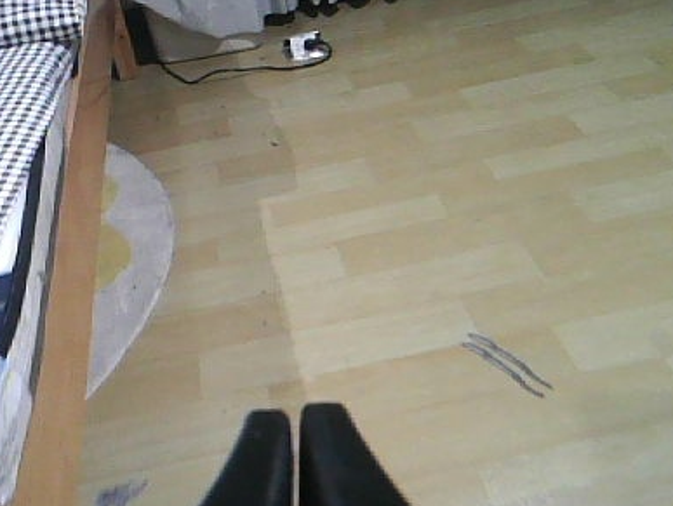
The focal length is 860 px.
range offset the surface at (209,6) behind the surface at (141,178)	0.7m
nearer to lens (the surface at (355,173) / the surface at (644,359))	the surface at (644,359)
camera-nearest of the surface at (4,63) and the surface at (378,75)	the surface at (4,63)
depth of the surface at (66,332)	1.1m
the surface at (141,178) to the surface at (355,173) dist	0.5m
Distance (the surface at (378,75), the surface at (66,332))	1.6m
